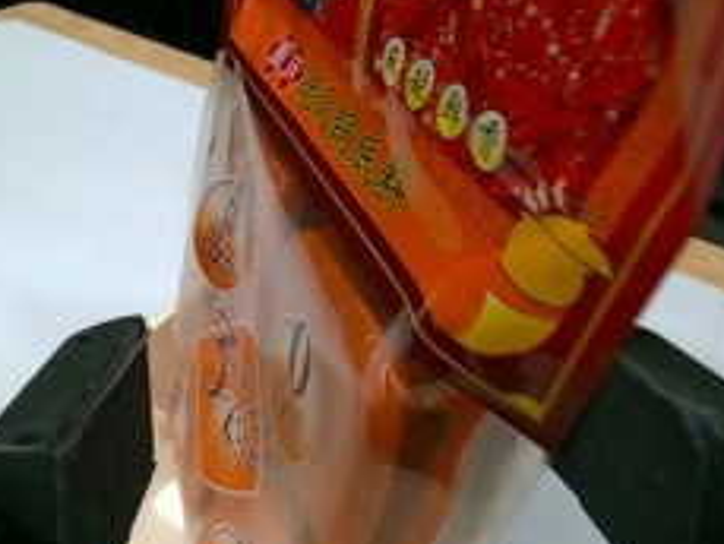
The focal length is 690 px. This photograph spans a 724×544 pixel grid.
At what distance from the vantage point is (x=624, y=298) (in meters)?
0.09

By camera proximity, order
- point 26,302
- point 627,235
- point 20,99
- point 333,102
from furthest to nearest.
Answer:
point 20,99 > point 26,302 > point 333,102 > point 627,235

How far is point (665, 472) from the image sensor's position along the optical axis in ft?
0.25

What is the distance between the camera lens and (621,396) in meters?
0.08

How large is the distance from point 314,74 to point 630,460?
11.8cm

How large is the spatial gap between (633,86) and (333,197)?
2.89 inches

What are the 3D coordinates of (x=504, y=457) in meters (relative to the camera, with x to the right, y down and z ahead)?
(0.019, 0.026, 0.096)

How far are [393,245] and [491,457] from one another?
41mm

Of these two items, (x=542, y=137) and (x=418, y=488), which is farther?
(x=418, y=488)

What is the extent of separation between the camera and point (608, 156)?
0.282 feet

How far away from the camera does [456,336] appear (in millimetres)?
105

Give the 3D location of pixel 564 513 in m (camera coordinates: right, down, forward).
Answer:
(0.082, 0.099, 0.282)

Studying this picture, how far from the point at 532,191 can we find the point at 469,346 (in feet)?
0.08

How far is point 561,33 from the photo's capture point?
94mm

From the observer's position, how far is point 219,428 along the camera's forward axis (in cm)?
20.1

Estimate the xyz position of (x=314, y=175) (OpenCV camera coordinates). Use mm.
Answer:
(-11, -21, 155)

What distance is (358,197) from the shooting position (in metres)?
0.14

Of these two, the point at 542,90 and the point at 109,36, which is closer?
the point at 542,90

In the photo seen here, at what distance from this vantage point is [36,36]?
1.959 ft

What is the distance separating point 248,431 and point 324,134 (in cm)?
8.3

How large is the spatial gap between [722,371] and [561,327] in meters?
0.30

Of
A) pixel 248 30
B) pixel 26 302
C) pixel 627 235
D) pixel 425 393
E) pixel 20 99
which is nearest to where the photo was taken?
pixel 627 235

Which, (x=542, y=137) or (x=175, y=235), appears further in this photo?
(x=175, y=235)
